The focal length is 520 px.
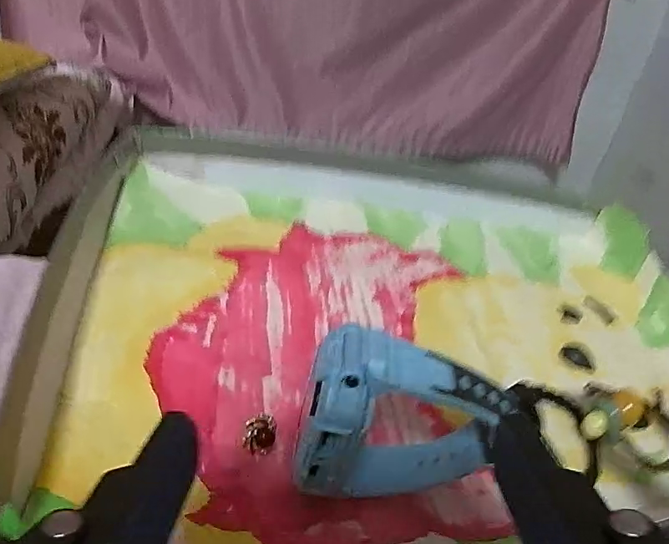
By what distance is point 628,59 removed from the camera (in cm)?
122.4

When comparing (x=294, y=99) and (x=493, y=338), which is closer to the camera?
(x=493, y=338)

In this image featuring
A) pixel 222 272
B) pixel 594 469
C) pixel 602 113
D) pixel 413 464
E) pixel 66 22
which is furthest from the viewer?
pixel 602 113

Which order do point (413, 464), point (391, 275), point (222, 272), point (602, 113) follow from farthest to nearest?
point (602, 113) > point (391, 275) > point (222, 272) > point (413, 464)

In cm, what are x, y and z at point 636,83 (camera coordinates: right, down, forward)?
(89.7, -57.2, 127.7)

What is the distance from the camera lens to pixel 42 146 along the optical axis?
25.14 inches

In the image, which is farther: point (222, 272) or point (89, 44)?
point (89, 44)

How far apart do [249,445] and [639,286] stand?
0.954 ft

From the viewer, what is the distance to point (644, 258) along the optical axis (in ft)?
1.05

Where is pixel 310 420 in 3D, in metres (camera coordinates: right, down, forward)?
(-0.007, 0.041, 0.137)

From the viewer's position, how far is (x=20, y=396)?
13.5 cm

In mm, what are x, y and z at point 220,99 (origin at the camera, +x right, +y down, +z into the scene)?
(-287, -431, 1217)

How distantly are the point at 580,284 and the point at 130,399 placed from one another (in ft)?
0.92

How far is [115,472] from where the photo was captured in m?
0.09

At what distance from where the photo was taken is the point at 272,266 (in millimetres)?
256

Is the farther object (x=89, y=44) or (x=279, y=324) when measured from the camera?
(x=89, y=44)

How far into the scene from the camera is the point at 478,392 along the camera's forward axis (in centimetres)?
15.1

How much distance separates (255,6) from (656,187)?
1156 mm

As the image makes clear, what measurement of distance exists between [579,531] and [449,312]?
7.54 inches

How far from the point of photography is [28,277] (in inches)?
8.40

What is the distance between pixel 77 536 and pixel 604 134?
1.64 metres

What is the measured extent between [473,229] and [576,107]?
1186 mm

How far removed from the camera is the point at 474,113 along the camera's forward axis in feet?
4.16
